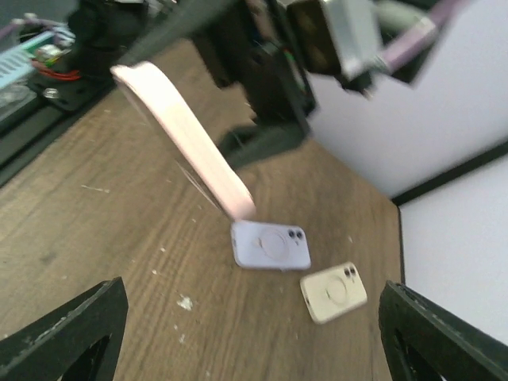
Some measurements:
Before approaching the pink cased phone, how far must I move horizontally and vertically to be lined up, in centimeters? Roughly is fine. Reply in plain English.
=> Slide 4 centimetres to the left and 6 centimetres up.
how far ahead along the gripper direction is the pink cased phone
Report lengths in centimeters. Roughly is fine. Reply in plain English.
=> 5 centimetres ahead.
